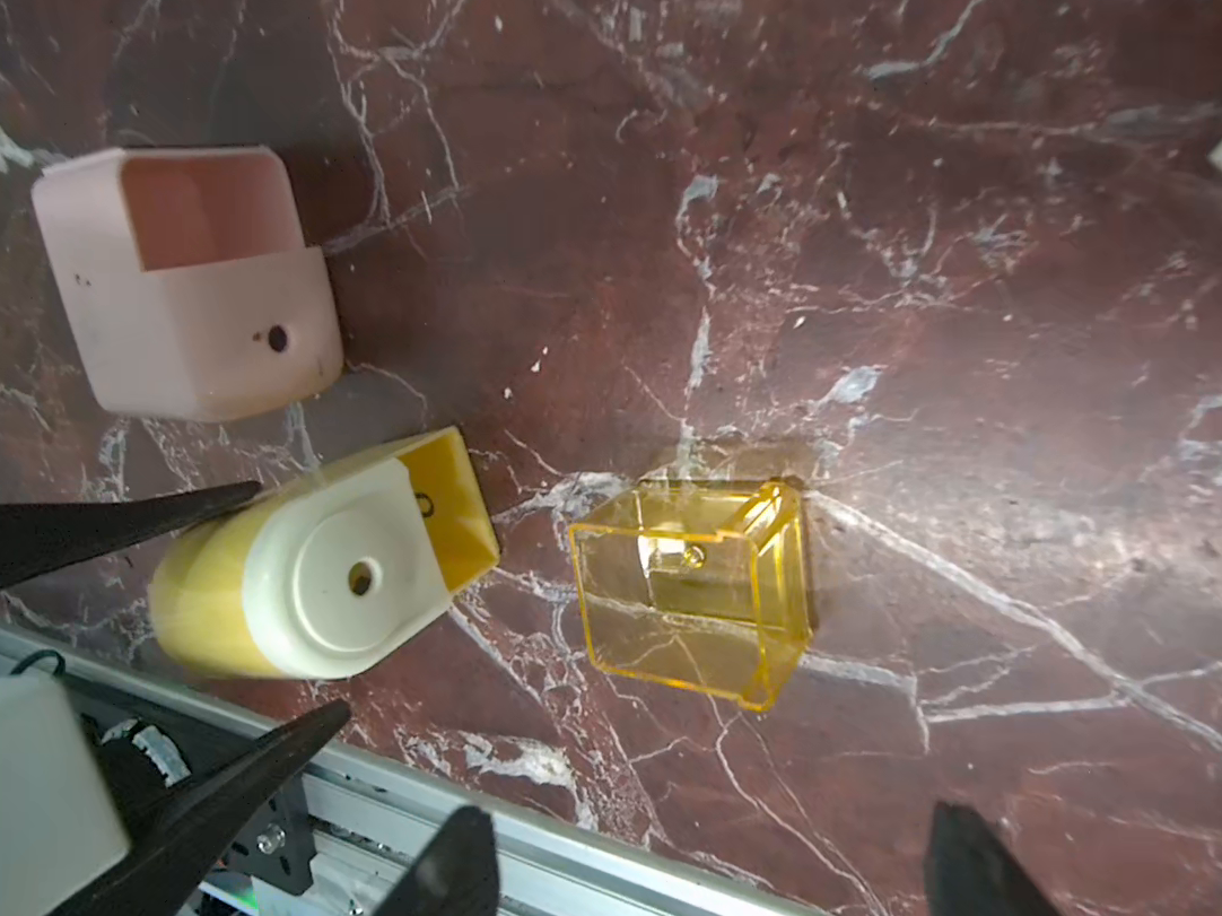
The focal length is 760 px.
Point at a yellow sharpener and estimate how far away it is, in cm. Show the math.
Position in the image: (332, 583)
Edges: (285, 486), (366, 670)
Apparent span = √((366 - 285)² + (670 - 486)²) = 201 px
Physical span ≈ 5.1 cm
Depth = focal length · physical span / apparent span = 760 · 5.1 / 201 = 19.3 cm
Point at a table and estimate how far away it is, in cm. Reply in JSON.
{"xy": [933, 214], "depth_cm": 18.2}
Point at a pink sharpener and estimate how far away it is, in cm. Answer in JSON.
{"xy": [189, 296], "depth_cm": 22.4}
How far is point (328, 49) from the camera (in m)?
0.244
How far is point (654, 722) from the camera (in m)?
0.262
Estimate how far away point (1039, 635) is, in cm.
19.8
